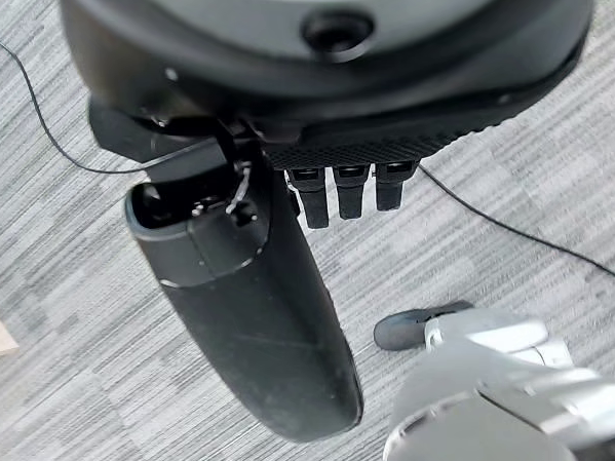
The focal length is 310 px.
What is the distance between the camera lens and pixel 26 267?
2.378 feet

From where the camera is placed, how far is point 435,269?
1.765ft

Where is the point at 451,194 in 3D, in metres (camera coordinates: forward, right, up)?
(0.546, 0.253, 0.063)

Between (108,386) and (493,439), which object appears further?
(108,386)

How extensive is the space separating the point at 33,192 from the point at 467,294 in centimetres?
94.6

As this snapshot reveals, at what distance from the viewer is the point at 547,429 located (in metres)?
0.13

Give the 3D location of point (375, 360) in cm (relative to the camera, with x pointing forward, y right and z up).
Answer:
(55.4, 12.3, -23.8)

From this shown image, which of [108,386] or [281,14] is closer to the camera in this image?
[281,14]

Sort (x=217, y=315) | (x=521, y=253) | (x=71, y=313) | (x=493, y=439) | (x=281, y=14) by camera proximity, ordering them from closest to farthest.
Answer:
(x=281, y=14) < (x=217, y=315) < (x=493, y=439) < (x=521, y=253) < (x=71, y=313)

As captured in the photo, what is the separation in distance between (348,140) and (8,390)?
41.88 inches

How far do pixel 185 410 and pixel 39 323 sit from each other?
0.40 meters

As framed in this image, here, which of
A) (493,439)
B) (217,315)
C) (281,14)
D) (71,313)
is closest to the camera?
(281,14)

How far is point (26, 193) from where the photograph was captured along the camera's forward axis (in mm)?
734

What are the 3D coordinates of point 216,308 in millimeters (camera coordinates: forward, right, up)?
(65, -19, -16)

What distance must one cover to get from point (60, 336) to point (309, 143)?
88.0cm

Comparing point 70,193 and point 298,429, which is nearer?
point 298,429

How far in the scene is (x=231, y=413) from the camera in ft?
2.01

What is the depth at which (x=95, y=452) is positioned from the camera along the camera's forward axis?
68.0 cm

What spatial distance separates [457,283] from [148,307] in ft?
1.99

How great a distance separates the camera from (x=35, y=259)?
0.72 m

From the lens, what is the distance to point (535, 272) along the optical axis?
506 millimetres

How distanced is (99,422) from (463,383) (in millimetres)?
808

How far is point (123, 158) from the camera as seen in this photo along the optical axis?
673 mm
